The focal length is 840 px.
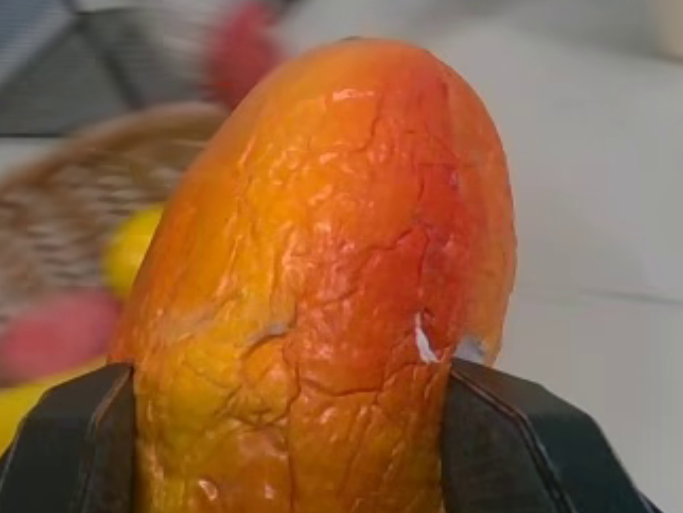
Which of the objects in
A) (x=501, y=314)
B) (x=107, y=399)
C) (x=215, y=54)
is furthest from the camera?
(x=215, y=54)

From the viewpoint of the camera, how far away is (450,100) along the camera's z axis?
10.9cm

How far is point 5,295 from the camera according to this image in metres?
0.31

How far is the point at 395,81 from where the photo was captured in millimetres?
104

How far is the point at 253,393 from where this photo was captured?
0.275 feet

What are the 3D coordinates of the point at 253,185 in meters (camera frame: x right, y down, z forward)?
(-0.010, -0.008, 0.095)

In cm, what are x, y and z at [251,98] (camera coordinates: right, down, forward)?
(-1.2, -2.0, 10.7)

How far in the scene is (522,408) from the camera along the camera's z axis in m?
0.08

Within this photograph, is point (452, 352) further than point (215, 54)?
No

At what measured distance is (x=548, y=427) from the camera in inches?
2.98

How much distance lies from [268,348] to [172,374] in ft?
0.04

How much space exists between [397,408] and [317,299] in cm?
1.4

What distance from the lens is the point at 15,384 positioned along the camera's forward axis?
11.45 inches

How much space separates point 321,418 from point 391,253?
0.065 ft

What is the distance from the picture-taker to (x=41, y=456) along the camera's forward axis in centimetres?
6.8

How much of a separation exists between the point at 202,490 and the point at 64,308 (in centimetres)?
23.9

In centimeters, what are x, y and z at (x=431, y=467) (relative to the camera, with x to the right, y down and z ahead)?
(1.0, 2.3, 9.1)

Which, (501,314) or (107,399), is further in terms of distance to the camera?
(501,314)

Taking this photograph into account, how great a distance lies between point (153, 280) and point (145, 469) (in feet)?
0.08

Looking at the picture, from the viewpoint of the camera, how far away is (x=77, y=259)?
32.6 centimetres

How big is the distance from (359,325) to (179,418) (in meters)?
0.02

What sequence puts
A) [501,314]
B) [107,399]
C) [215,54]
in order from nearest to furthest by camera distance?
1. [107,399]
2. [501,314]
3. [215,54]
